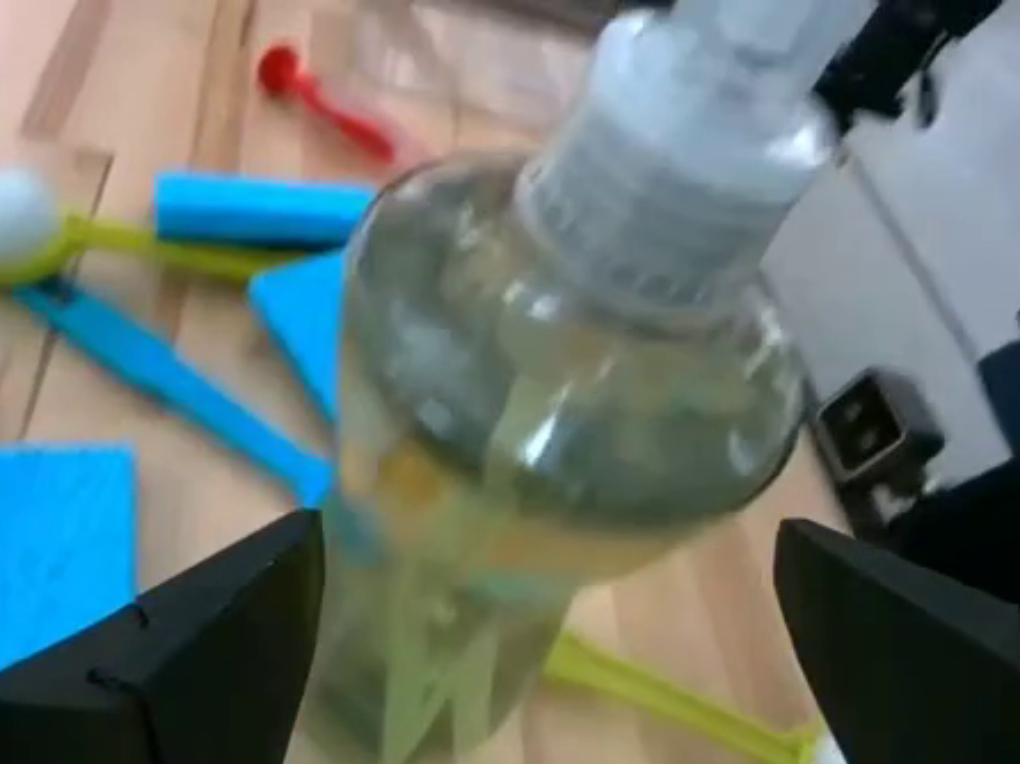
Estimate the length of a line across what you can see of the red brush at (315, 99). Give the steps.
Real size ≈ 9.4 cm
Edge pixels: (263, 55), (389, 161)
Apparent size = √((389 − 263)² + (161 − 55)²) = 165 px
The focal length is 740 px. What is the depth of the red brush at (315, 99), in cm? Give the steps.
Distance from the camera = focal length × real size ÷ apparent size = 740 × 9.4 ÷ 165 = 42.2 cm
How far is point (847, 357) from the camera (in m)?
1.751
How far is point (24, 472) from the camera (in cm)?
24.6
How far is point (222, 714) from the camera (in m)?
0.074
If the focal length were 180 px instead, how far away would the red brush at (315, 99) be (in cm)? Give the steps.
Distance from the camera = focal length × real size ÷ apparent size = 180 × 9.4 ÷ 165 = 10.3 cm
